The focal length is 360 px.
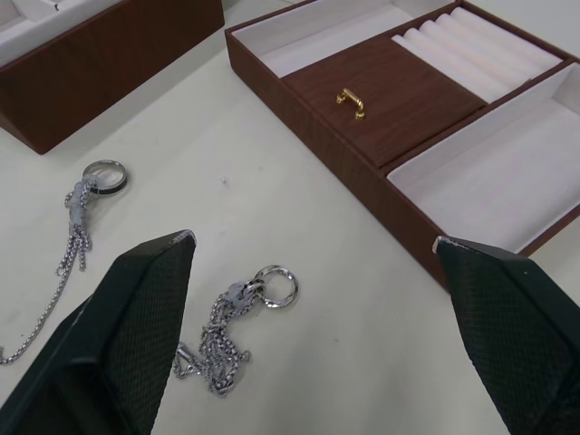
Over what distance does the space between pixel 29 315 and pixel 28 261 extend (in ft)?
0.096

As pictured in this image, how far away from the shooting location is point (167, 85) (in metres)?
0.242

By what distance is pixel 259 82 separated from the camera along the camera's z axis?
21.9cm

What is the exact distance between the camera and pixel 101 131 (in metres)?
0.218

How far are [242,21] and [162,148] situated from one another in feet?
0.462

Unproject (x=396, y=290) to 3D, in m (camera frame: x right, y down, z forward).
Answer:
(0.048, 0.033, 0.159)

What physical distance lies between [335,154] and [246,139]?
0.060m

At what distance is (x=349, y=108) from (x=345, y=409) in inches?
5.44

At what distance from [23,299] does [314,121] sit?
16.3cm

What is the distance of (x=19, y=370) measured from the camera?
0.144m

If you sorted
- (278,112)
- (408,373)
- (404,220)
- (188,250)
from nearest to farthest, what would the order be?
(188,250) → (408,373) → (404,220) → (278,112)

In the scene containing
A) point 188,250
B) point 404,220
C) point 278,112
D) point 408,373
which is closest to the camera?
point 188,250

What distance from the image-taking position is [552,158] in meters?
0.189

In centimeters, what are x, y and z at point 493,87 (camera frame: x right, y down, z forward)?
(11.2, -7.2, 19.2)

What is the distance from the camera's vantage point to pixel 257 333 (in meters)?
0.149

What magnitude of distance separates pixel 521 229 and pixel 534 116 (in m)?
0.085

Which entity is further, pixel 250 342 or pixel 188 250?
pixel 250 342

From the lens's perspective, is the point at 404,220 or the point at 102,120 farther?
the point at 102,120

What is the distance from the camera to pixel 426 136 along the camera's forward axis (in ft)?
0.556

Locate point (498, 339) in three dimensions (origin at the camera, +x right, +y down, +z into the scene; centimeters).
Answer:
(4.4, 2.6, 7.4)

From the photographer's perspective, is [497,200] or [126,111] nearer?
[497,200]

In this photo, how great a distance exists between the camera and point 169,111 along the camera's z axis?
22.8 centimetres

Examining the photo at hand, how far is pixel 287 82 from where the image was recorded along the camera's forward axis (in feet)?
0.639
